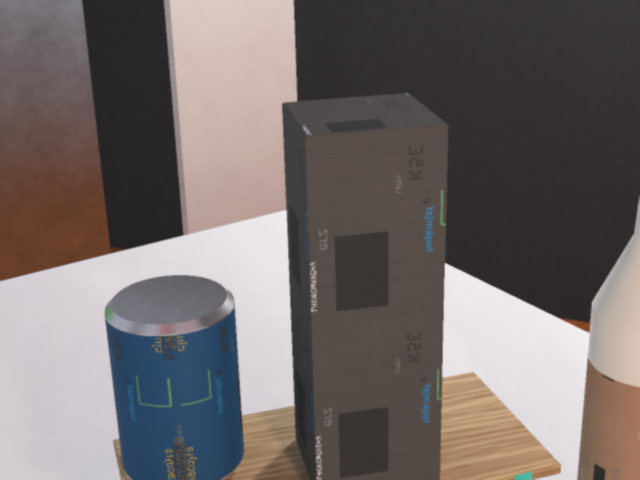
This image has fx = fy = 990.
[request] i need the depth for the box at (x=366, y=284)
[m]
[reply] 0.519 m
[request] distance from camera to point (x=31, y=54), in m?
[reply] 2.073 m
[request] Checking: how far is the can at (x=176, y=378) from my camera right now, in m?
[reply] 0.544 m
